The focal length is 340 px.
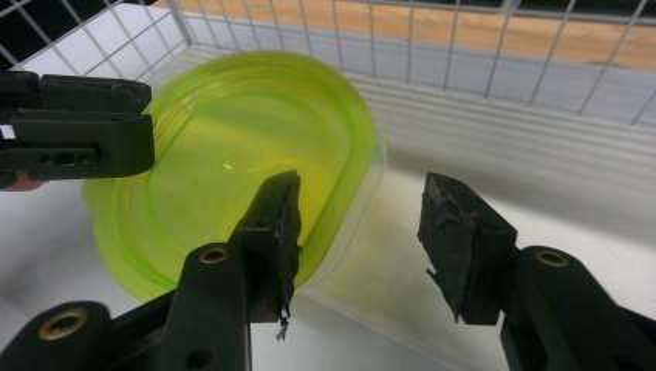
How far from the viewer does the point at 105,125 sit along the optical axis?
96 millimetres

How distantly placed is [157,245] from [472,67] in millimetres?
220

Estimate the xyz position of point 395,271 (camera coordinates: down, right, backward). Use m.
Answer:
(0.038, 0.031, -0.151)

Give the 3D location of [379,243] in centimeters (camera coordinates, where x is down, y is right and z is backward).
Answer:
(2.7, 2.5, -16.0)

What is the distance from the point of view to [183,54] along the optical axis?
303mm

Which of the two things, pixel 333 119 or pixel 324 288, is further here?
pixel 324 288

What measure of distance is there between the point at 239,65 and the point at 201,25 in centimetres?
24.7

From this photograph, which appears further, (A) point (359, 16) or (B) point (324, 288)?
(A) point (359, 16)

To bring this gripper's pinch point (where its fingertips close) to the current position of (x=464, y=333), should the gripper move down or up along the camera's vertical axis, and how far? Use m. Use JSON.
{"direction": "down", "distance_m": 0.050}

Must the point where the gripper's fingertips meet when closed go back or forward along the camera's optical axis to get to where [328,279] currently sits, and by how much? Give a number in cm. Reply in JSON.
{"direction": "forward", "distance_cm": 4.0}

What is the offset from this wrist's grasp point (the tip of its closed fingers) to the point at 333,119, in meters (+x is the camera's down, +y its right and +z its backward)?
(-0.034, -0.006, -0.016)

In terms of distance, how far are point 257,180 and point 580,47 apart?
269 mm

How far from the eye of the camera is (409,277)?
0.15m

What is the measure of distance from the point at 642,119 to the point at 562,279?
18.3cm

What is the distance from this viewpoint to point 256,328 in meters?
0.16

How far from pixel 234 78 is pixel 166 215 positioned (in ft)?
0.21

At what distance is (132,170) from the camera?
10.6 cm

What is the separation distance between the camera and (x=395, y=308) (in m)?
0.14

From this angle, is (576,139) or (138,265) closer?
(138,265)

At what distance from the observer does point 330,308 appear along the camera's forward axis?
0.16 meters

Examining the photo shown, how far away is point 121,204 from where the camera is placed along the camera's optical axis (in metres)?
0.13

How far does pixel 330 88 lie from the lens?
0.422ft

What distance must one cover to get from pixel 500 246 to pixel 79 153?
11.2 cm

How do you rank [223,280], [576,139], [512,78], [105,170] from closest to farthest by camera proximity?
[223,280], [105,170], [576,139], [512,78]

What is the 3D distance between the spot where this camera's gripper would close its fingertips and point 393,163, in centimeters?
8.4

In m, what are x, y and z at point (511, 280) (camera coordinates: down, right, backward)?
(0.019, 0.038, -0.068)

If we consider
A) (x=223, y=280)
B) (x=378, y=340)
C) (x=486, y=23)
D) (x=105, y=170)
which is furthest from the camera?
(x=486, y=23)
